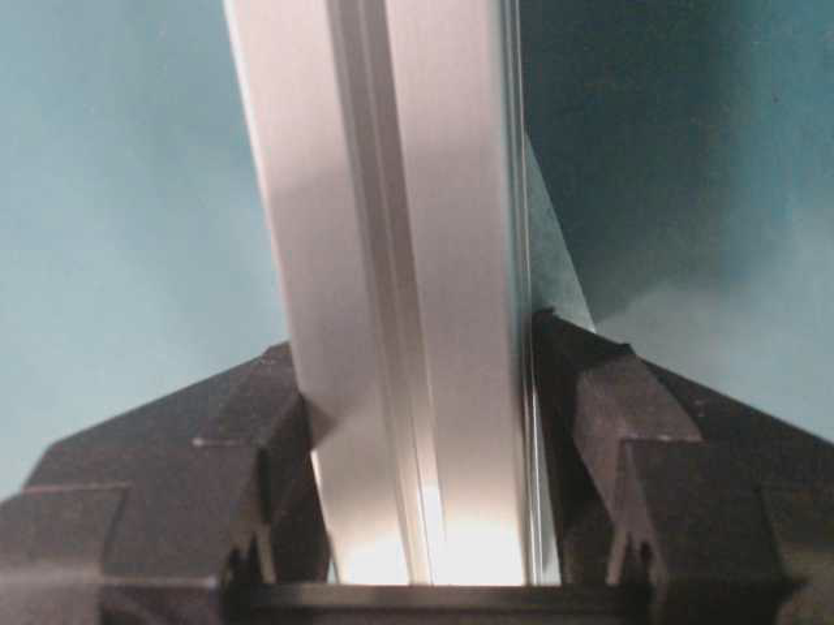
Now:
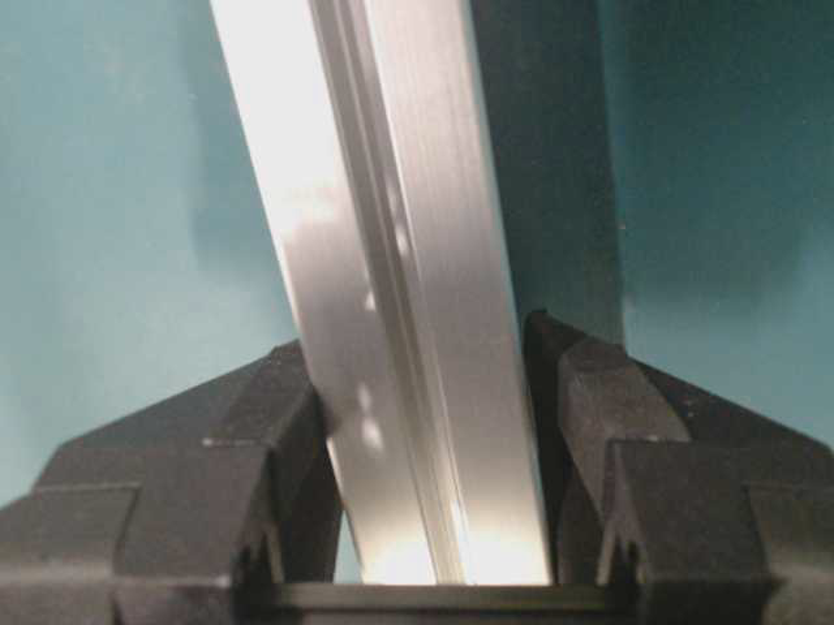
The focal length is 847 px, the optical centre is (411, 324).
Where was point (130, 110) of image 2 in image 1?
hidden
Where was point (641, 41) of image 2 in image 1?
out of view
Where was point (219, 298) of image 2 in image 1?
hidden
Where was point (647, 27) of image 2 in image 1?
out of view
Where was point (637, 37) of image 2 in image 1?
out of view
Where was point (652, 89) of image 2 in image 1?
out of view
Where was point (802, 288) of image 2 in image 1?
out of view
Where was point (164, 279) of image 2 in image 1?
hidden
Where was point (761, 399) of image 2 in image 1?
out of view
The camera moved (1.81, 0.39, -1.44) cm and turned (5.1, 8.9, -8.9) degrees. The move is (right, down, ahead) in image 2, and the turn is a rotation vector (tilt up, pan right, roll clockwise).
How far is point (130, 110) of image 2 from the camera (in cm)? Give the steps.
Same point in image 1: hidden, so can't triangulate
Depth: about 16.2 cm
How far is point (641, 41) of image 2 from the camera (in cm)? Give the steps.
Same point in image 1: out of view, so can't triangulate
Depth: about 15.3 cm
